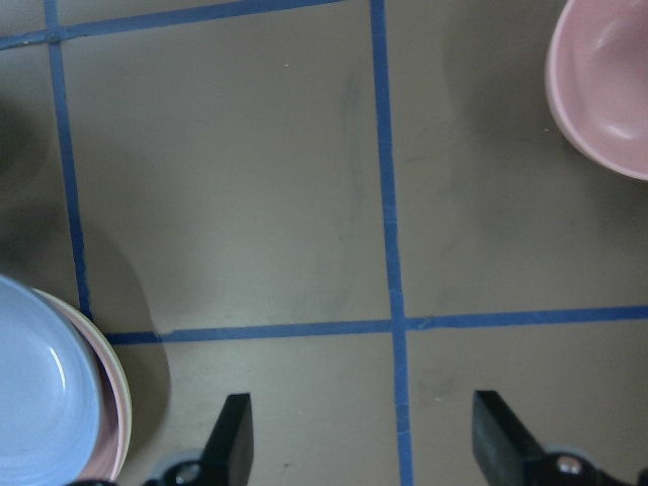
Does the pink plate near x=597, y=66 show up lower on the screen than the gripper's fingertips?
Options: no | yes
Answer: no
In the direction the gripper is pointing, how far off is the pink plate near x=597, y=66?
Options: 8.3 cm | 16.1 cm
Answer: 16.1 cm
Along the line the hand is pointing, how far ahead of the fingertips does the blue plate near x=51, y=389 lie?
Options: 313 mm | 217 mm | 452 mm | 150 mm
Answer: 217 mm
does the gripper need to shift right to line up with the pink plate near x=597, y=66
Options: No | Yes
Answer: Yes
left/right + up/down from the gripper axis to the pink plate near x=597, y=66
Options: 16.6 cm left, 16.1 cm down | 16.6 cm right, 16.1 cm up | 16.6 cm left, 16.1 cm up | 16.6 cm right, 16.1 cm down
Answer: 16.6 cm right, 16.1 cm up
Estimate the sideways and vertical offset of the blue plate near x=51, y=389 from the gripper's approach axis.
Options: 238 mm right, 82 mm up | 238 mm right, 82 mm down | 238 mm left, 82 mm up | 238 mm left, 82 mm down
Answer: 238 mm left, 82 mm down
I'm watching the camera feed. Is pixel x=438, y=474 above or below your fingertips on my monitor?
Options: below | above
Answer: below
